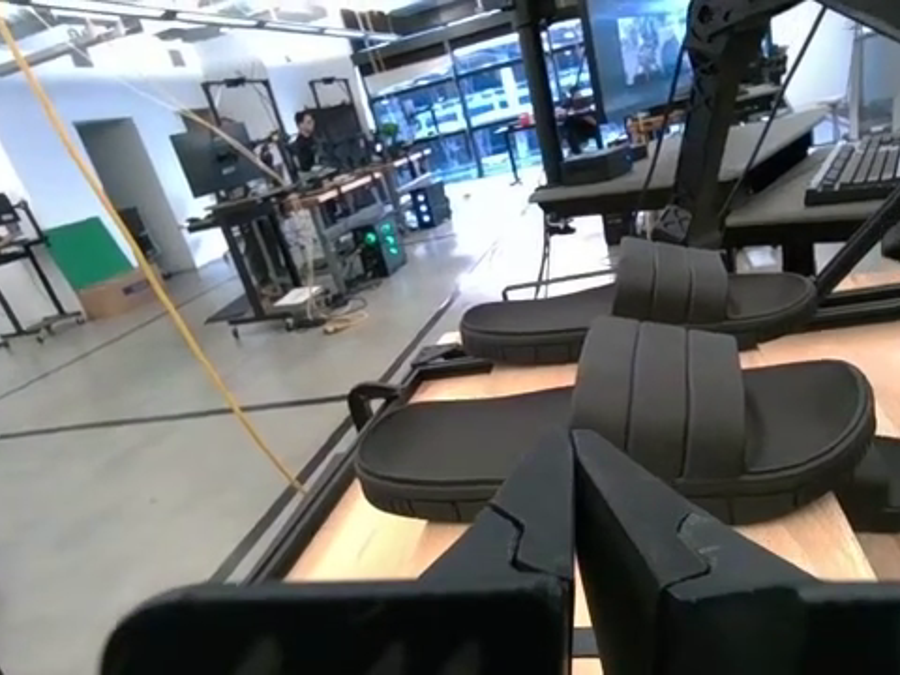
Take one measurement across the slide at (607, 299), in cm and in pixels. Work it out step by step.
True size ≈ 25.7 cm
Endpoints: (468, 311), (811, 283)
Apparent size = √((811 - 468)² + (311 - 283)²) = 344 px
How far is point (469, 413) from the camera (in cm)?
34.4
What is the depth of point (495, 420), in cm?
33.1
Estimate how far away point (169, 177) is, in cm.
509.0
